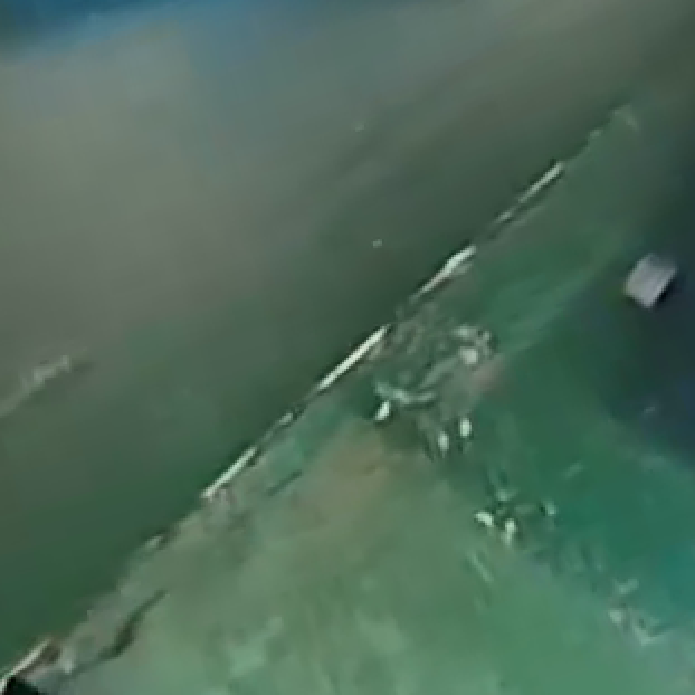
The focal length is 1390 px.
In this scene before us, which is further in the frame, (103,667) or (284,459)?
(284,459)

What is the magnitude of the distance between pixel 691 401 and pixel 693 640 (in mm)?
89

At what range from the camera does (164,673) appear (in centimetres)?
37.5

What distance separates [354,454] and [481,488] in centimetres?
4.0

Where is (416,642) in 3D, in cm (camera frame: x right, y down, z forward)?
(1.9, 8.1, 39.3)

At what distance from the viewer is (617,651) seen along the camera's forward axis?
15.97 inches

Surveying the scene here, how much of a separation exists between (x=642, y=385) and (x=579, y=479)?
5.0 centimetres

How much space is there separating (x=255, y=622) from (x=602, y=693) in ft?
0.318

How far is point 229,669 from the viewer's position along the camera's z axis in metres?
0.378

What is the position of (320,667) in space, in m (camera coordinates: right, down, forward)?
(-0.008, 0.086, 0.383)

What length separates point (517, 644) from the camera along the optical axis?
15.75 inches

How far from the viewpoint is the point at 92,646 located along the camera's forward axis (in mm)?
377

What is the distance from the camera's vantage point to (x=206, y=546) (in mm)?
401

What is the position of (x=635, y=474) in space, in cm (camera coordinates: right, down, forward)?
(8.9, 3.9, 44.6)

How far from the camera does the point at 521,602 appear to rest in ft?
1.344

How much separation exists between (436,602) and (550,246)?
0.515ft

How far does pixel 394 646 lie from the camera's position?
0.391 m

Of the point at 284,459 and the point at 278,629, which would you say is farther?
the point at 284,459

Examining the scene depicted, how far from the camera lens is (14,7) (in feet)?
1.937

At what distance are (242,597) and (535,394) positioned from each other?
0.126 m
